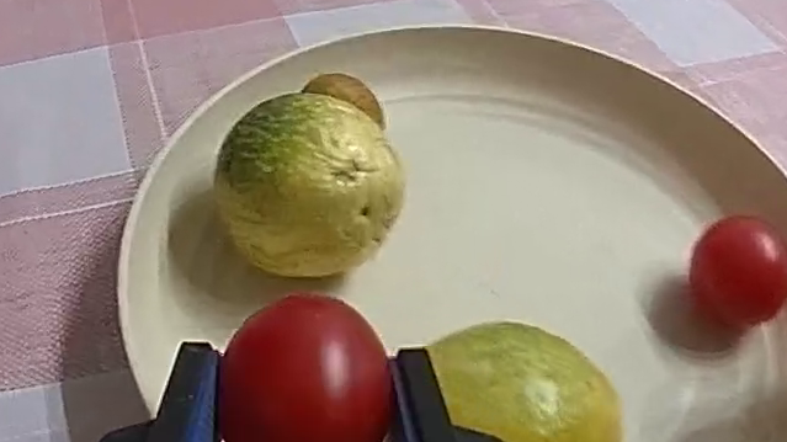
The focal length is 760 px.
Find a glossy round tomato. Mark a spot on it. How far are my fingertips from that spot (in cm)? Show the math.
Where the fingertips would meet: at (300, 370), depth ~ 13.1 cm
Glossy round tomato: at (307, 408), depth ~ 10.9 cm
Forward = object depth - fingertip depth = 10.9 - 13.1 = -2.2 cm
Right of the fingertips ~ 0.1 cm
Down from the fingertips ~ 0.0 cm
Total distance = sqrt(forward**2 + right**2 + down**2) = sqrt((-2.2)**2 + 0.1**2 + 0.0**2) = 2.2 cm
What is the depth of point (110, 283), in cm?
20.8
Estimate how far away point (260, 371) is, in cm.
11.4
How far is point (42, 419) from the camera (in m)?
0.176
